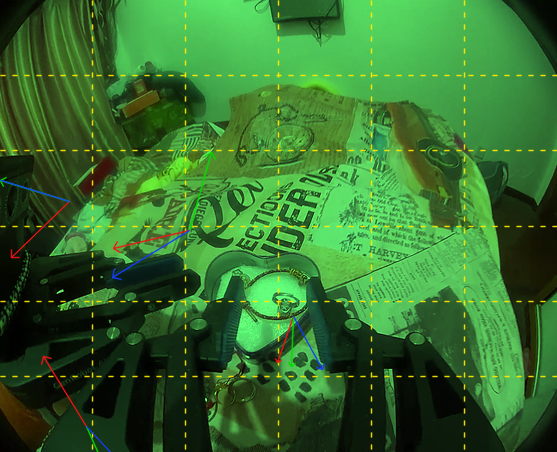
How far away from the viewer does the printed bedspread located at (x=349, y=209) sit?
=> 26.9 cm
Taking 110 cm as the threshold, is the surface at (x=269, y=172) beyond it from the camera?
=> no
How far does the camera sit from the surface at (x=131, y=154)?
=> 148.8 cm
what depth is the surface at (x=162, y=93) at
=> 118.4 cm
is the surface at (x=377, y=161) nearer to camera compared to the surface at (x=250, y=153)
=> yes
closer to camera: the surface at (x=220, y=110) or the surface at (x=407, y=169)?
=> the surface at (x=407, y=169)
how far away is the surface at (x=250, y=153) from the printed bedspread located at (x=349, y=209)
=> 35.9 cm
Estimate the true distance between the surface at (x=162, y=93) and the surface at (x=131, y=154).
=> 62.9 cm
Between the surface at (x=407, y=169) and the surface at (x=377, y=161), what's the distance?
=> 11.4 cm
